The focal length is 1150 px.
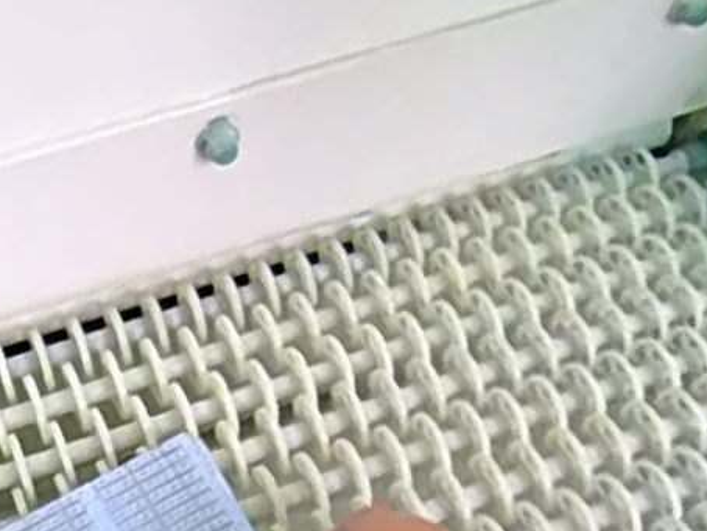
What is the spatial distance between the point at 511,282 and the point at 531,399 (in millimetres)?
82

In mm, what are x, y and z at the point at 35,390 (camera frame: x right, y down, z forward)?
(-179, 69, 628)

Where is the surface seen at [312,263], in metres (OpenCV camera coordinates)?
(-0.026, 0.000, 0.718)

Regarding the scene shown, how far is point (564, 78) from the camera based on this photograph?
0.757 m

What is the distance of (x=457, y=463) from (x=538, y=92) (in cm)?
25.7

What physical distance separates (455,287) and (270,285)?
111 mm

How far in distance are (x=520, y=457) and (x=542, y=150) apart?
25.1 cm

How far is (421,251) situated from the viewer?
2.365ft

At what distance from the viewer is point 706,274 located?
0.729 m

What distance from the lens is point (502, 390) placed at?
656mm

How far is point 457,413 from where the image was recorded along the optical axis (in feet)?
2.142

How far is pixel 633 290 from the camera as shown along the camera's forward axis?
72.2cm

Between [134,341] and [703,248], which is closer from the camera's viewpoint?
[134,341]

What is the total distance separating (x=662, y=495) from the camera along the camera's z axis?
24.80 inches

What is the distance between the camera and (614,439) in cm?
65.0

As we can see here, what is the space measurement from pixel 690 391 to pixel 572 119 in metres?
0.204

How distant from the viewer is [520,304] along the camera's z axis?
711mm

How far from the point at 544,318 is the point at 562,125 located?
152 millimetres

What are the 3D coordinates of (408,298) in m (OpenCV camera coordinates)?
(0.032, 0.021, 0.706)

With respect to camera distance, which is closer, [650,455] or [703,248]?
[650,455]
